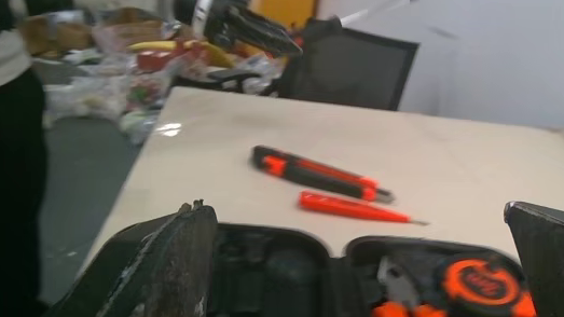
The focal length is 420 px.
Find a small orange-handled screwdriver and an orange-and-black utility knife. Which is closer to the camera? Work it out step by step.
Small orange-handled screwdriver: pixel (313, 201), depth ≈ 40.1 cm
Orange-and-black utility knife: pixel (305, 171), depth ≈ 44.8 cm
Compare the depths: 40.1 < 44.8
Answer: small orange-handled screwdriver
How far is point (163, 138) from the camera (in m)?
0.473
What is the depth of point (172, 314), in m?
0.070
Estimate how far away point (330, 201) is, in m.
0.408
